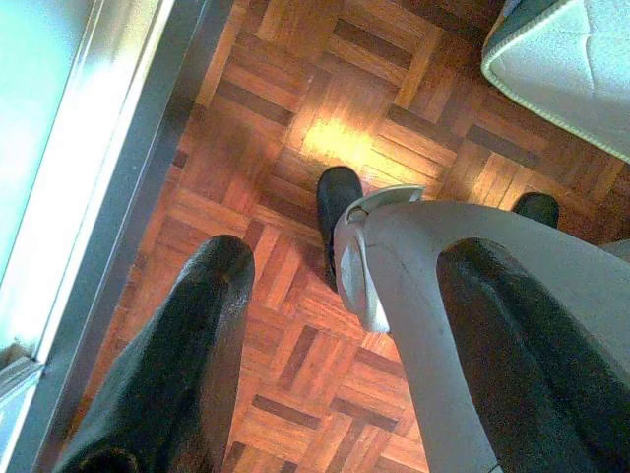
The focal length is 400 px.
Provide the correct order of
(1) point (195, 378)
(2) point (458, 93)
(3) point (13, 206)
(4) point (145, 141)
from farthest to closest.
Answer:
(2) point (458, 93), (4) point (145, 141), (3) point (13, 206), (1) point (195, 378)

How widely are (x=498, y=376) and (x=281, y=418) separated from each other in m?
0.69

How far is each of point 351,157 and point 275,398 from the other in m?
0.42

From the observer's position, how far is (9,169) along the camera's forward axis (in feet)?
1.31

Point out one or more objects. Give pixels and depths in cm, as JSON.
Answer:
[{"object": "parquet floor", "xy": [295, 127], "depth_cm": 60.2}]

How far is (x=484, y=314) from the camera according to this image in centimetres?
7.9

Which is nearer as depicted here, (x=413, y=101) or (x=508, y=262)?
(x=508, y=262)

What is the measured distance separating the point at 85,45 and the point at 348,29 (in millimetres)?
343

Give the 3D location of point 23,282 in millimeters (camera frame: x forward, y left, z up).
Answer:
(465, 345, -54)

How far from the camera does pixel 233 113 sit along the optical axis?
1.952 feet

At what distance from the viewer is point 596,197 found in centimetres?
62.7

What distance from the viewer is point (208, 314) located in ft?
0.23

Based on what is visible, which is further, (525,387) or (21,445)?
(21,445)

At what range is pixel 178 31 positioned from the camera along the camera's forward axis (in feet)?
1.54

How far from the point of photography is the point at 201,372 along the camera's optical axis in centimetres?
6.2

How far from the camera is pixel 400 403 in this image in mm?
687

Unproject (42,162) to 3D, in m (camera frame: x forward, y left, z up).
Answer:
(0.435, 0.301, 0.080)

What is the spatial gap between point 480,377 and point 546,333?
0.02 metres
